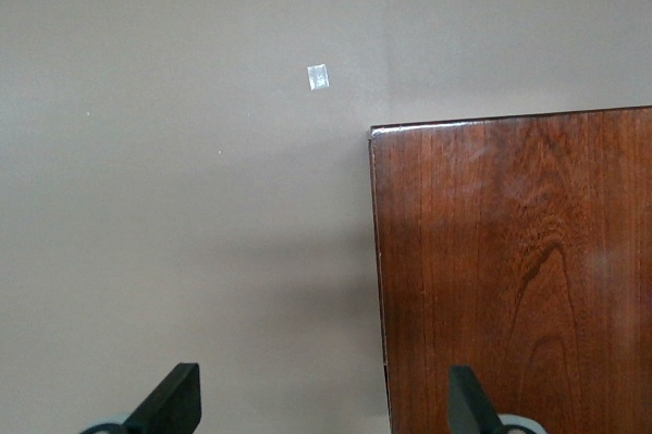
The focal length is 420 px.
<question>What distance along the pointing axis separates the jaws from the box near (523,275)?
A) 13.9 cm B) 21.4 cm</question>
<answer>B</answer>
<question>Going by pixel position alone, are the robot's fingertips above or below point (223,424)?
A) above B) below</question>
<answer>A</answer>
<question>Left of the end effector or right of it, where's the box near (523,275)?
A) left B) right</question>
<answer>B</answer>
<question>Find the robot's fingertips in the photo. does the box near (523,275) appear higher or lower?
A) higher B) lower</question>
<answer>A</answer>
